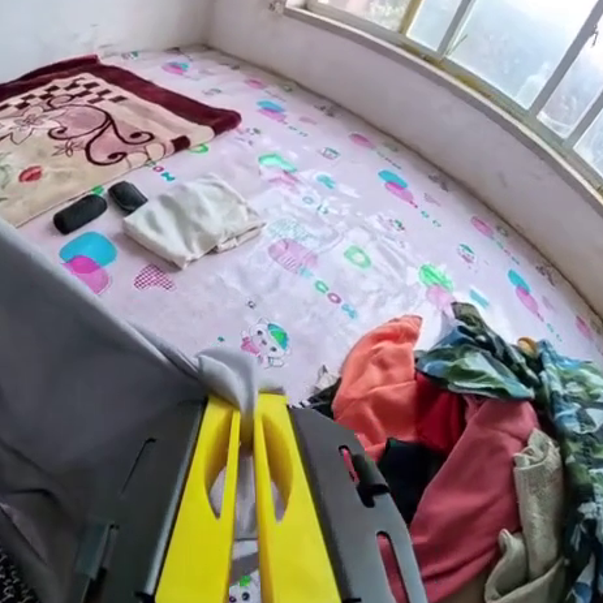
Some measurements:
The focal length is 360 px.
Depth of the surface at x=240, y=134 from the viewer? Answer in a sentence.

The distance between the lens and the surface at x=240, y=134 is 153.1 centimetres.

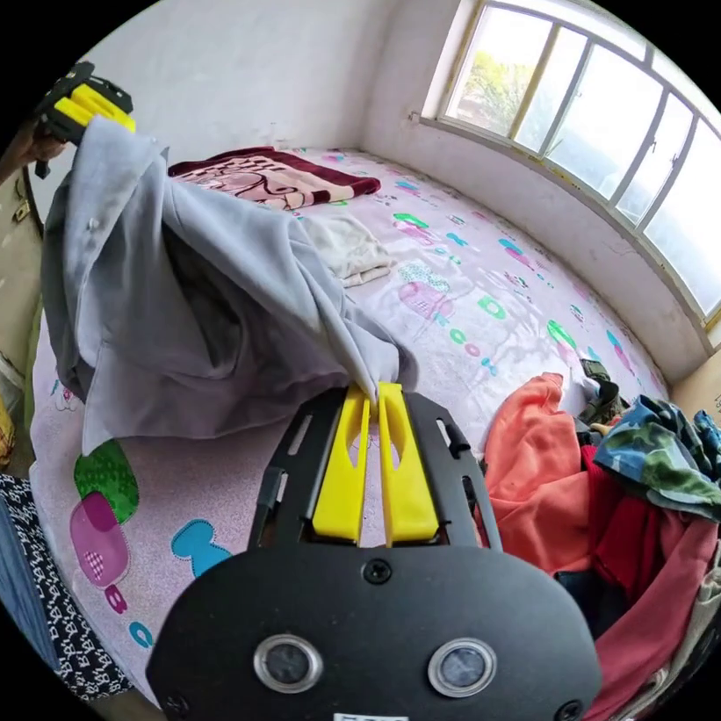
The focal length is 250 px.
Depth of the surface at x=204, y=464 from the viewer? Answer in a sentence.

The distance between the lens and the surface at x=204, y=464 is 30.6 centimetres.

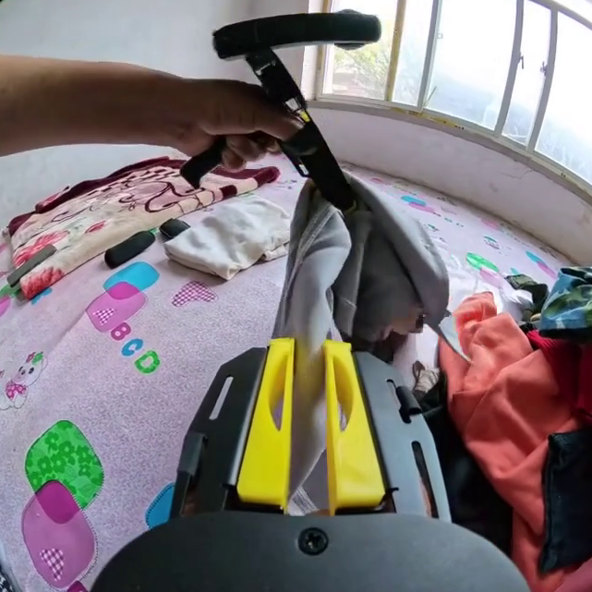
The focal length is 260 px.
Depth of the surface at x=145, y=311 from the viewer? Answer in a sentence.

The distance between the lens and the surface at x=145, y=311 is 49.6 centimetres.

